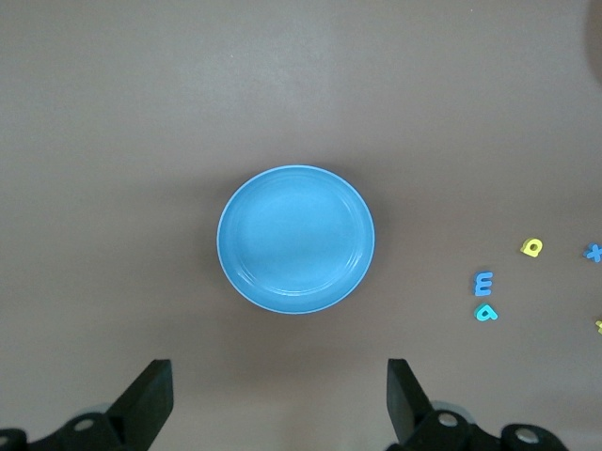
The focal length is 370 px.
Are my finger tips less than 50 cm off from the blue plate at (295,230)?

Yes.

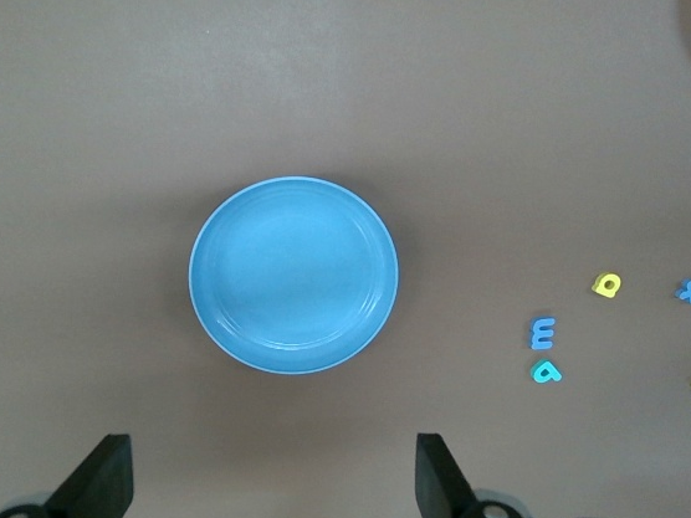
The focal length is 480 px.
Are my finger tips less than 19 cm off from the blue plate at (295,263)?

No.

